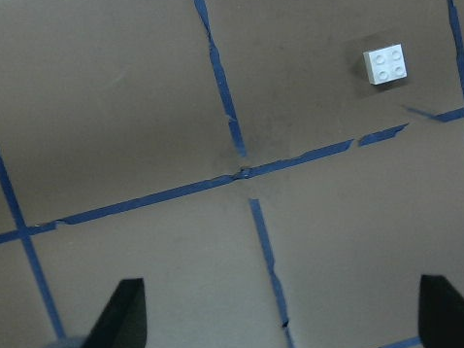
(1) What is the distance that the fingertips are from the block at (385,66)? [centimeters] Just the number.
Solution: 32.1
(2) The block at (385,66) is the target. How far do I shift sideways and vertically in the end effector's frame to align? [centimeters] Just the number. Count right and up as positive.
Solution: [12.1, 8.3]
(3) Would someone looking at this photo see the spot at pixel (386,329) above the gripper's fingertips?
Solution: no
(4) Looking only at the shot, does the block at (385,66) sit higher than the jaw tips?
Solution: yes
